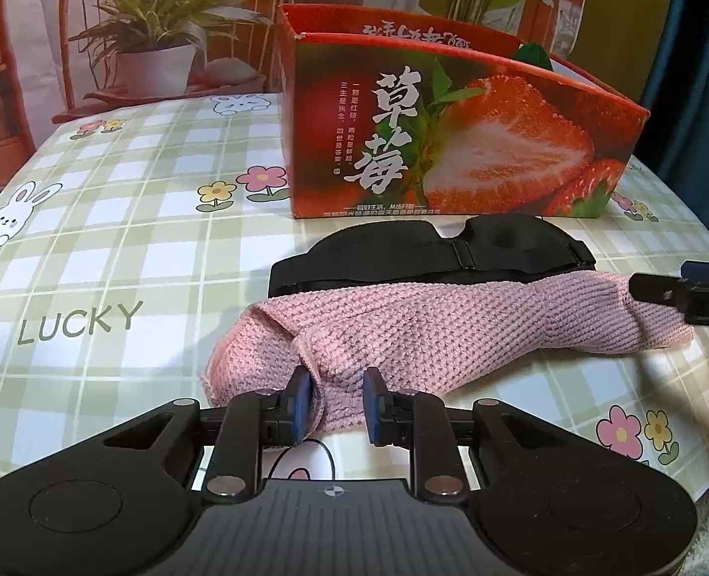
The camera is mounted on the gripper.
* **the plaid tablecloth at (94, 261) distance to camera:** 20.2 centimetres
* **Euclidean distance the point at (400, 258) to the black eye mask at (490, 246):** 6.6 centimetres
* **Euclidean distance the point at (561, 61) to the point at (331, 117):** 30.4 centimetres
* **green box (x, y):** Green box not visible
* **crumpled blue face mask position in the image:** Crumpled blue face mask not visible
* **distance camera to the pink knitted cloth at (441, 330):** 15.6 centimetres
